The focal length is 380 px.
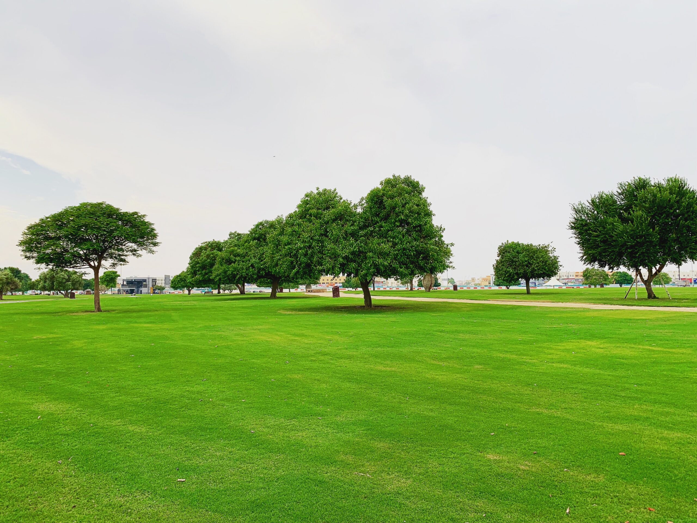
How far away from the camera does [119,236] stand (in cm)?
3469

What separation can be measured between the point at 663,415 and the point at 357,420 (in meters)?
5.20

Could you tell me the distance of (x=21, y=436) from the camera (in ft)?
19.3

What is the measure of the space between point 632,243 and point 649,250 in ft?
6.28

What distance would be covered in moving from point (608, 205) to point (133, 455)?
165 feet

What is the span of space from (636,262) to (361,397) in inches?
1723

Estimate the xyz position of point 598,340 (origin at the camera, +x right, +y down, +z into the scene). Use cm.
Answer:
(945, 298, 1454)

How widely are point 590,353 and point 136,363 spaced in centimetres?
1373

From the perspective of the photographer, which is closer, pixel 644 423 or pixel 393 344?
pixel 644 423

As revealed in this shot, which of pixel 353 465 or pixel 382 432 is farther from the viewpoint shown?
pixel 382 432

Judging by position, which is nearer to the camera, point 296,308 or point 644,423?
point 644,423

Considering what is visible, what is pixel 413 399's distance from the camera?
7641mm

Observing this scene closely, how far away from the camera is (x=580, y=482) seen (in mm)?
4527

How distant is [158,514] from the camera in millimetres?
3998

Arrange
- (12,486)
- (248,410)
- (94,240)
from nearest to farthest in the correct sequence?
1. (12,486)
2. (248,410)
3. (94,240)

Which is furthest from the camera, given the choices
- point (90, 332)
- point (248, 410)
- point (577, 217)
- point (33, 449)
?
point (577, 217)

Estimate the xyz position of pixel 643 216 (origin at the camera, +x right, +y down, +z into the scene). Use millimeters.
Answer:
(29426, -4472, 38438)

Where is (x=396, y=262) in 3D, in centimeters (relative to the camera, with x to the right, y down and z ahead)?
(366, 5, 2969)

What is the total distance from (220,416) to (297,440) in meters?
1.75

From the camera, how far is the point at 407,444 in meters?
5.55

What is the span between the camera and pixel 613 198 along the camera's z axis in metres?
43.5

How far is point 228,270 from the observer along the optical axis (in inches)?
2318

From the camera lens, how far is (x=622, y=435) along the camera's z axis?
577cm
